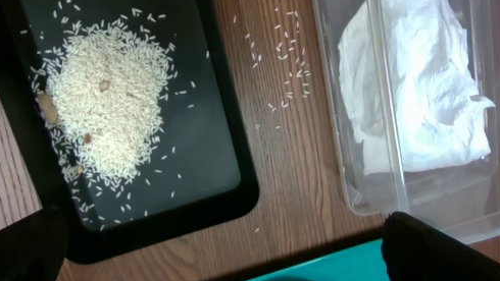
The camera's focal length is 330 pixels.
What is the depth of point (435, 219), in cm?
39.3
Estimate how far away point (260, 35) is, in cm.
32.8
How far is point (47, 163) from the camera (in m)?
0.309
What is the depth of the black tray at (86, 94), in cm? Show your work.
Physical size ≈ 20.7 cm
Opposite edges: (7, 114), (226, 60)
Apparent size = √((226 − 7)² + (114 − 60)²) = 226 px
Depth = focal length × physical size ÷ apparent size = 330 × 20.7 ÷ 226 = 30.2 cm
